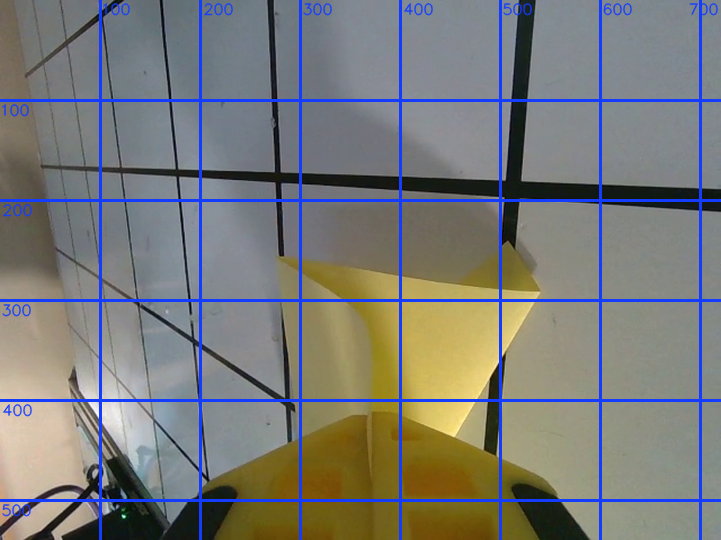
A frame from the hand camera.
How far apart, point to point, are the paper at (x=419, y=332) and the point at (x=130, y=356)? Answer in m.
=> 0.35 metres
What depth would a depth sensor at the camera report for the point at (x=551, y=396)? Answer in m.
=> 0.11 metres
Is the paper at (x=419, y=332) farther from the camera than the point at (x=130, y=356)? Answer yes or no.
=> no
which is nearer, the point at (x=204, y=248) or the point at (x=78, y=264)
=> the point at (x=204, y=248)
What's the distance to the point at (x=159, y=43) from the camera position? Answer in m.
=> 0.23 metres
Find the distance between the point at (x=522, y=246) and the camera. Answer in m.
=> 0.11 metres
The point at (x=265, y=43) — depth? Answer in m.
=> 0.17 metres
